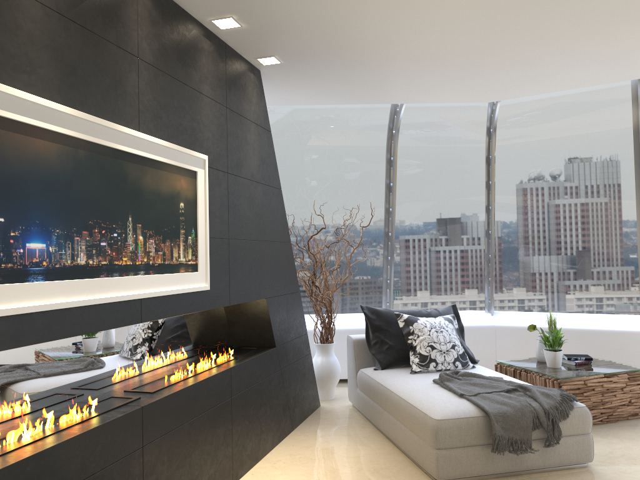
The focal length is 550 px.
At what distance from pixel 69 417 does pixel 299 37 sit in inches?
102

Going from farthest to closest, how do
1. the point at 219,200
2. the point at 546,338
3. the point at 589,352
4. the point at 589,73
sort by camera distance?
1. the point at 589,352
2. the point at 546,338
3. the point at 589,73
4. the point at 219,200

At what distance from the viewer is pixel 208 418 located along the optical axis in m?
3.30

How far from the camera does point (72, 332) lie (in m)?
2.25

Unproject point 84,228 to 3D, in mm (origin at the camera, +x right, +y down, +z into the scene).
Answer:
(-987, -48, 2324)

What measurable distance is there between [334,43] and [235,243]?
1.51m

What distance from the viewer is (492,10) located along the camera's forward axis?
3.29 metres

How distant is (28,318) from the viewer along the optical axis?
2036 mm

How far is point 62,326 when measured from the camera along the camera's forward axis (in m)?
2.20

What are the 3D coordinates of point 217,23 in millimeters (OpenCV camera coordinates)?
(-627, -1320, 3379)

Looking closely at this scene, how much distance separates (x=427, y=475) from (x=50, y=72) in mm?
3207

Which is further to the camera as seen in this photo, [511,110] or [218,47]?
[511,110]

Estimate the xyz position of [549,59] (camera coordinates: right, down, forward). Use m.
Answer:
(1.71, -1.35, 4.13)

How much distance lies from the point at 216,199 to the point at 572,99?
4.21 m

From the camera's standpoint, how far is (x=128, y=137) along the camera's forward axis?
2.62m

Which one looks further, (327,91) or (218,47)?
(327,91)

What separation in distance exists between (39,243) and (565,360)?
4691mm

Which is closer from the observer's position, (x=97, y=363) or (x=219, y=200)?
(x=97, y=363)

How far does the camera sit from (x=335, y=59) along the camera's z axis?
159 inches

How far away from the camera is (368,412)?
15.9ft

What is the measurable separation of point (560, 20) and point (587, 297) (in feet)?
12.8

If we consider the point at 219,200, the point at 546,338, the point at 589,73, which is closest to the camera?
the point at 219,200

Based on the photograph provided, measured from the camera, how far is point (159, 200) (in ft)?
9.38
